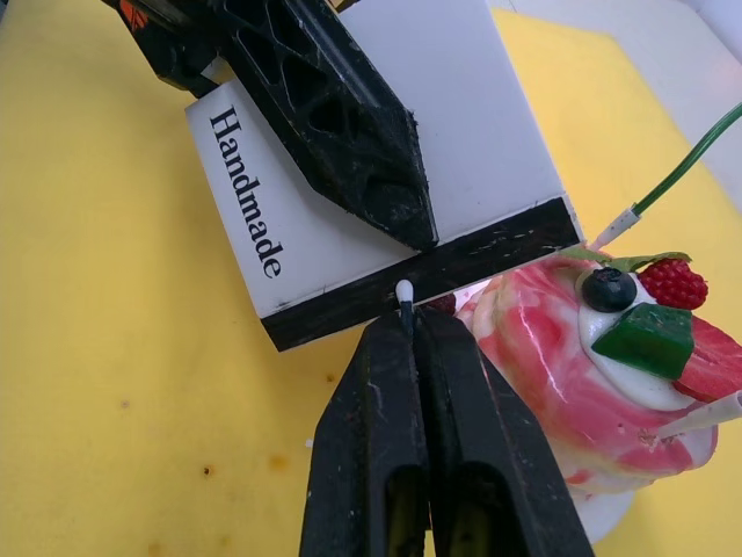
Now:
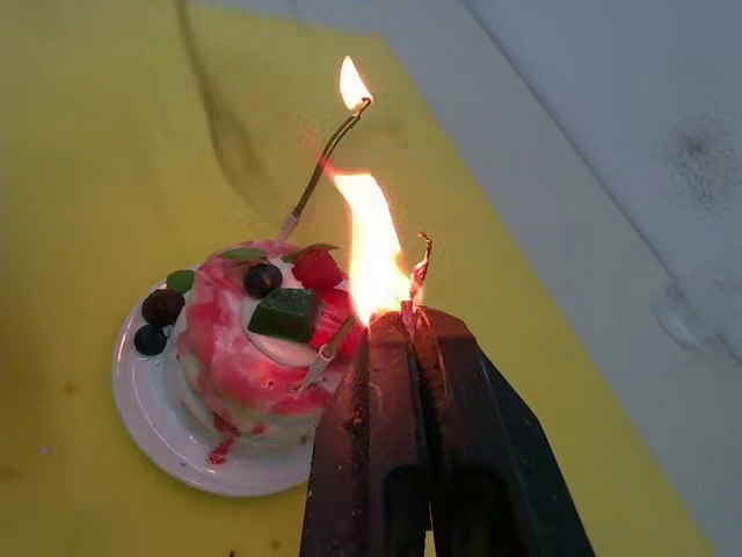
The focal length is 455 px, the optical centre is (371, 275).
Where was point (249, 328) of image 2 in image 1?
[594, 349]
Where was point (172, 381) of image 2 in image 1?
hidden
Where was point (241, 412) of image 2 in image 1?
[570, 453]
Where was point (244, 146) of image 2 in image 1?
hidden
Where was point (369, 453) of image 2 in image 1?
on the gripper
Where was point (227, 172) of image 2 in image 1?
hidden
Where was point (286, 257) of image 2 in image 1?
[626, 264]
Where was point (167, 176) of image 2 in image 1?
hidden
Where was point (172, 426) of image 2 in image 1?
hidden
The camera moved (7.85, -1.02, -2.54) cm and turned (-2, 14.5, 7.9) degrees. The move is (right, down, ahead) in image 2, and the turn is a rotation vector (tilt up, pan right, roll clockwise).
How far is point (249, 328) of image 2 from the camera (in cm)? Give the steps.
Same point in image 1: (594, 349)
Lens distortion: small
With the camera's turn undone = (594, 349) rotated by (2, -14.5, -7.9) degrees = (470, 306)
Parallax in x = 470 - 249 = 221 px
Pixels from centre = 470 - 371 = 99 px
Depth = (focal length · move right - pixels from centre · move ahead) / parallax = (455 · 7.85 - 99 · (-2.54)) / 221 = (3571.75 - (-251.46)) / 221 = 3823.21 / 221 = 17.3 cm
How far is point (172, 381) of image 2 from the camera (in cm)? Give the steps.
Same point in image 1: hidden, so can't triangulate
Estimated depth ≈ 19.6 cm
